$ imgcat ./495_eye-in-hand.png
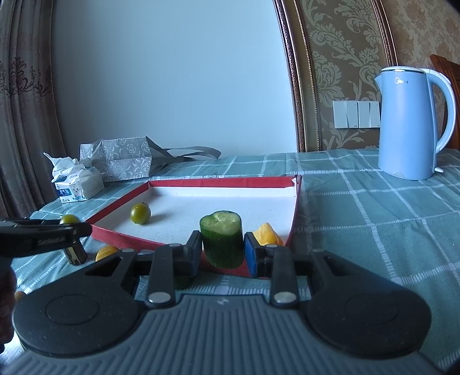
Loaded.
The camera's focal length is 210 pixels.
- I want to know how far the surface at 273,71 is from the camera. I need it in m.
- 0.656 metres
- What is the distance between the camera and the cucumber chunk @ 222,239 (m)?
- 0.128 metres
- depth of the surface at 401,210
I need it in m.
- 0.237 metres
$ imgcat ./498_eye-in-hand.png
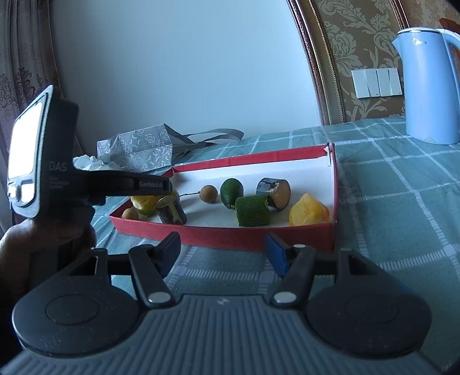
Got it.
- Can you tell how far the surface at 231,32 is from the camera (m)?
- 0.618 metres
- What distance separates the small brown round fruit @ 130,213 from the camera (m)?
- 0.305 metres
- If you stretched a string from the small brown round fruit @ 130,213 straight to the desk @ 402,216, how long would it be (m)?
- 0.358 metres
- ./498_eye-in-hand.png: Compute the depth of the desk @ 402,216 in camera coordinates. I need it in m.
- 0.162 metres
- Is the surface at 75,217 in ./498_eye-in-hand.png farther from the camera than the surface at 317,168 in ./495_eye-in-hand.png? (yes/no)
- No
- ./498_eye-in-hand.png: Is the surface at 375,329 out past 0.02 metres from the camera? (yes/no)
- Yes
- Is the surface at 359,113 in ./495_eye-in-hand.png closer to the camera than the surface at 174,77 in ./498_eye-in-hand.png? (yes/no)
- Yes
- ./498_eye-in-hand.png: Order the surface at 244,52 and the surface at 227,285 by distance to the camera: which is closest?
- The surface at 227,285
